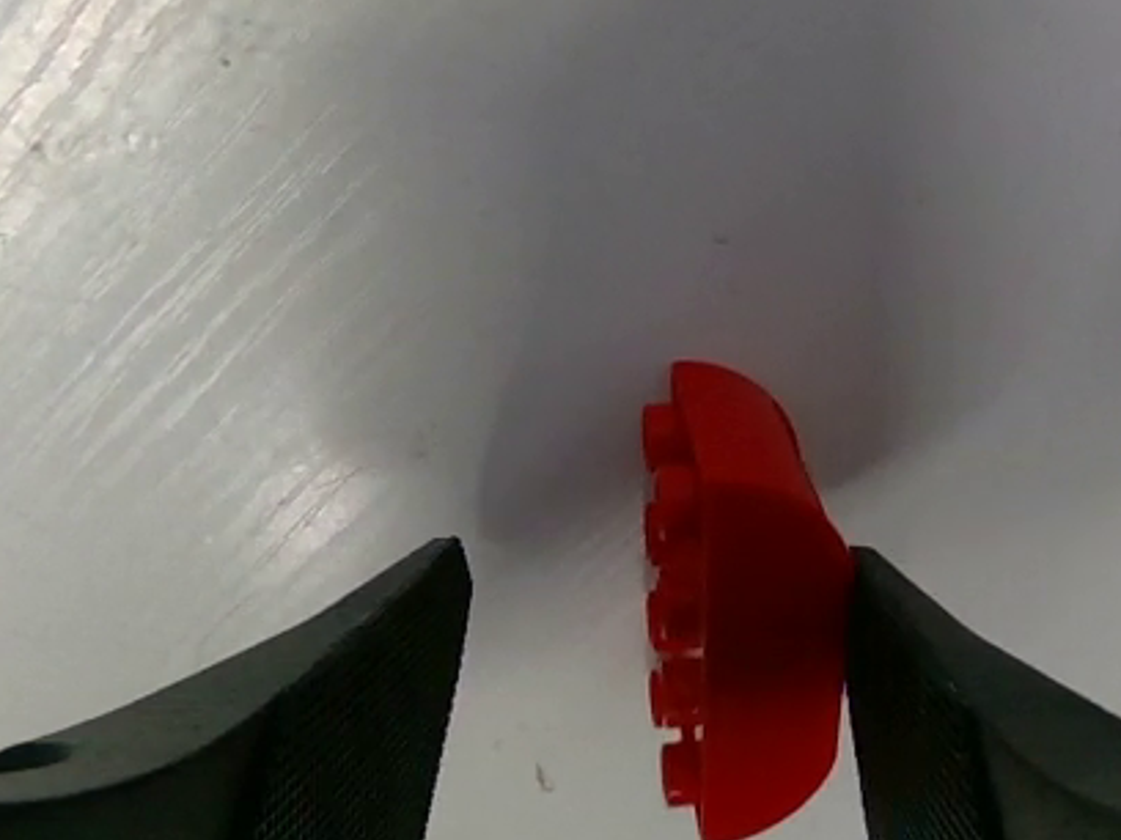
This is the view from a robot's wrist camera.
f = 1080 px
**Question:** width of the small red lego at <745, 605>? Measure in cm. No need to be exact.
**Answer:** 2cm

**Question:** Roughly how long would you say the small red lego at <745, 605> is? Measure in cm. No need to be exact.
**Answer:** 6cm

